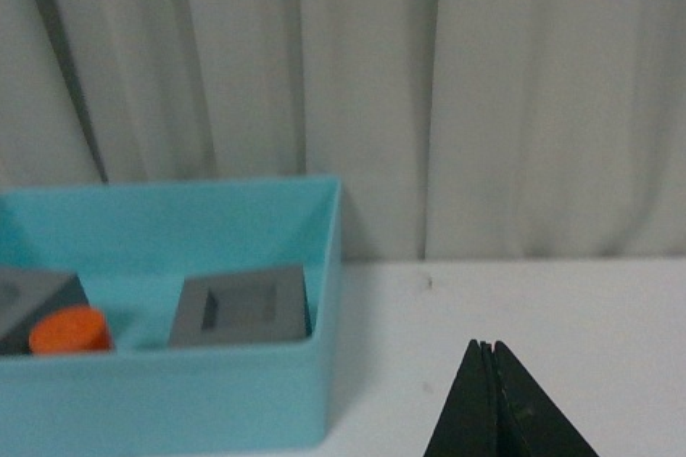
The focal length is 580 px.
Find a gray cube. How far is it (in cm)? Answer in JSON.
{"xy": [253, 306], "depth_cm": 42.7}
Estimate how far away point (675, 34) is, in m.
0.481
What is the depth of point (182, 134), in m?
0.526
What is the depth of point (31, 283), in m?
0.431
